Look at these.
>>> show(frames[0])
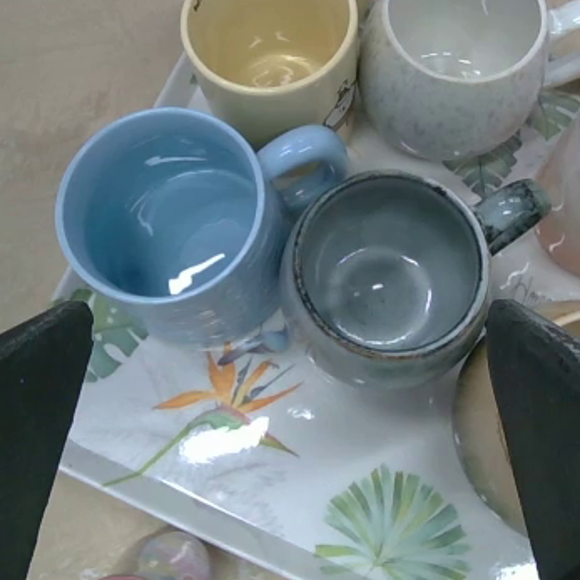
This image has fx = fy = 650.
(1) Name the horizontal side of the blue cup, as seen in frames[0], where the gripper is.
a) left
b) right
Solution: b) right
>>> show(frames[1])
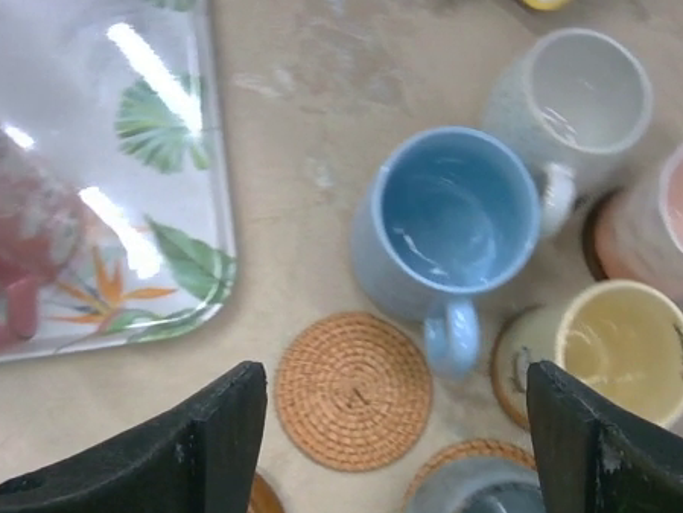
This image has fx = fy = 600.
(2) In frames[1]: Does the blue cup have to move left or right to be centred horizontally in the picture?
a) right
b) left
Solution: b) left
